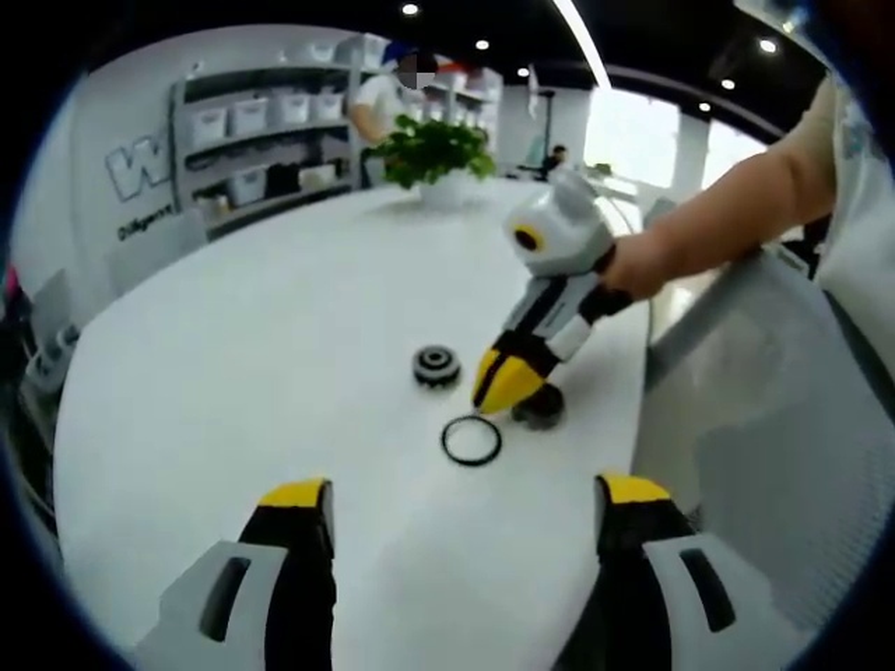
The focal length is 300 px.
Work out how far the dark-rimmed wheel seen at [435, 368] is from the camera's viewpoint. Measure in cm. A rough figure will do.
25 centimetres
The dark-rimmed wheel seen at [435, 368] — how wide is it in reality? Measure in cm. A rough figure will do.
4 centimetres
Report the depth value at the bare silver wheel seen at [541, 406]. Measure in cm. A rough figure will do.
22 centimetres
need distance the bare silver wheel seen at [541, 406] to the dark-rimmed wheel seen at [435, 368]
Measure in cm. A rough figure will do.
9 centimetres
